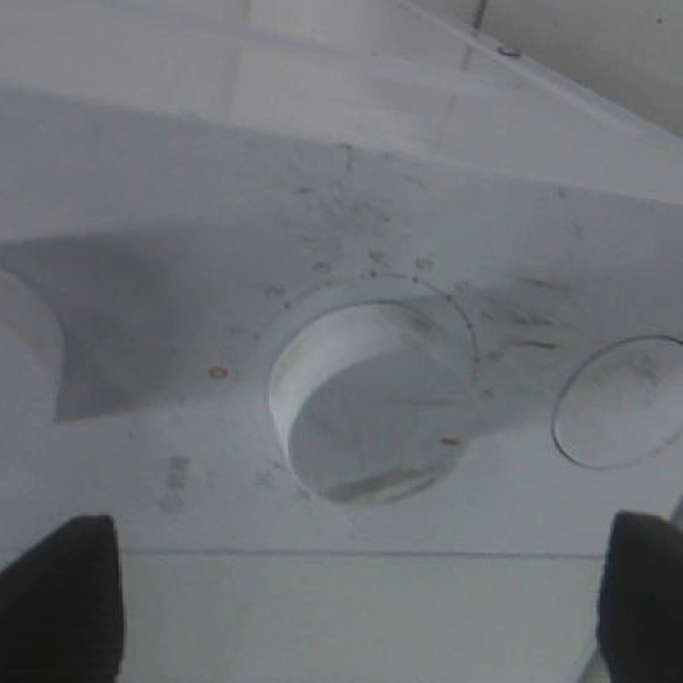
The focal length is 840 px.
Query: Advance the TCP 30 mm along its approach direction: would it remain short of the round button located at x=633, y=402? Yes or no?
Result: yes
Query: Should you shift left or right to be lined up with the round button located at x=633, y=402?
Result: My answer: right.
